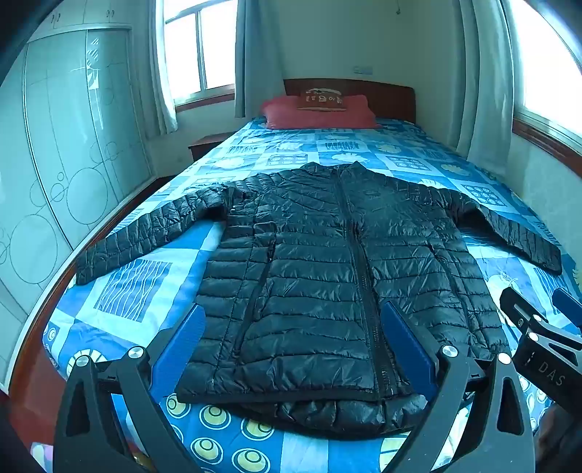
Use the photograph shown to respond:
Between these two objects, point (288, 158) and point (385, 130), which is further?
point (385, 130)

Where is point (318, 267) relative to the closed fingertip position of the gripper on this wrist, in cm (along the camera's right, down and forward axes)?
(4.0, 0.4, 21.3)

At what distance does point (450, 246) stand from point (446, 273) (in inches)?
3.63

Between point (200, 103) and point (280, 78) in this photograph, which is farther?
point (200, 103)

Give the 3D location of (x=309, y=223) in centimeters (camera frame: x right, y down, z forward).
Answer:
(3.4, -3.8, 44.2)

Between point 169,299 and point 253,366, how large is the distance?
0.205m

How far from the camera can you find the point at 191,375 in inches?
7.90

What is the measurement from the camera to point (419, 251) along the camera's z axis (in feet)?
1.184

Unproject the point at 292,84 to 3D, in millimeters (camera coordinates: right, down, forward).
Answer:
(-2, -1347, 1555)

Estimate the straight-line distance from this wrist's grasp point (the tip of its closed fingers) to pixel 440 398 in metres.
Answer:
0.099

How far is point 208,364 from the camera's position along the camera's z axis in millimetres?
217

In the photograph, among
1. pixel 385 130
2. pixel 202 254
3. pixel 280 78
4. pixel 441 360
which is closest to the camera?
pixel 441 360

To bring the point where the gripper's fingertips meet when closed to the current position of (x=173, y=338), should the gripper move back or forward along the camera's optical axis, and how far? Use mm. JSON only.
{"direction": "back", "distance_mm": 54}

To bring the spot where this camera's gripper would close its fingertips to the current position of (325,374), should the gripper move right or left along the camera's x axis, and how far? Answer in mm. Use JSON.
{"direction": "right", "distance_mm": 31}

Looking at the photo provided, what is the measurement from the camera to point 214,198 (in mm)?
472

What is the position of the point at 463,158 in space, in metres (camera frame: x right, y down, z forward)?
(0.922, -0.455, 0.868)

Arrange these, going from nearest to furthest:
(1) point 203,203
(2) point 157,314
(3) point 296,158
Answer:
(2) point 157,314 → (1) point 203,203 → (3) point 296,158

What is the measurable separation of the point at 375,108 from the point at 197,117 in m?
1.683

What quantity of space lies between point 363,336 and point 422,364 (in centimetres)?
20.5

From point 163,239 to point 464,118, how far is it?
1.299 metres

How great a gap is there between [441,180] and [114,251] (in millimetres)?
1024

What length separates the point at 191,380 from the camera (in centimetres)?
19.6

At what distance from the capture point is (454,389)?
43mm

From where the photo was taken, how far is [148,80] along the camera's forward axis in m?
1.428

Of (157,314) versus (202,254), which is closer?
(157,314)

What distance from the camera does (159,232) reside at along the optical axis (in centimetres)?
44.5

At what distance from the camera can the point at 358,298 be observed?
30.0 cm
